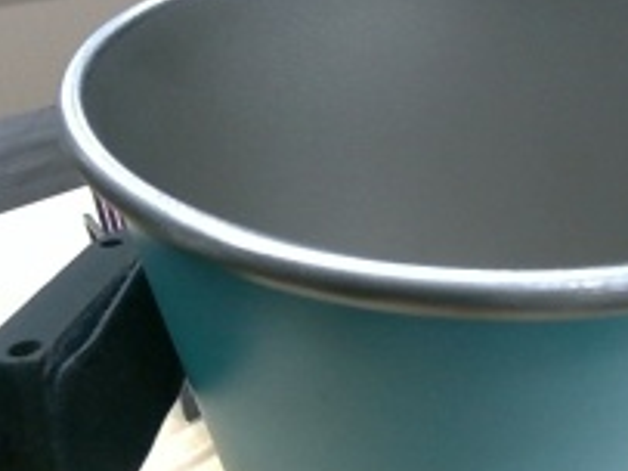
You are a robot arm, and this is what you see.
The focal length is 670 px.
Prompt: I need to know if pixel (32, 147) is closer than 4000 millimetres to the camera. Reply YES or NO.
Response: YES

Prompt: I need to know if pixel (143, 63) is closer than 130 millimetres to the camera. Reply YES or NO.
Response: YES

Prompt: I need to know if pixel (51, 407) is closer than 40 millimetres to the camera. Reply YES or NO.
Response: NO

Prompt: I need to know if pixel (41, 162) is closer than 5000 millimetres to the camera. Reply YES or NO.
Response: YES

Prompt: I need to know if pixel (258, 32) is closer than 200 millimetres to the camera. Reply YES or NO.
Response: YES

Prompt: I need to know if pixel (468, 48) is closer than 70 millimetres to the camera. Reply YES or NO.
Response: NO

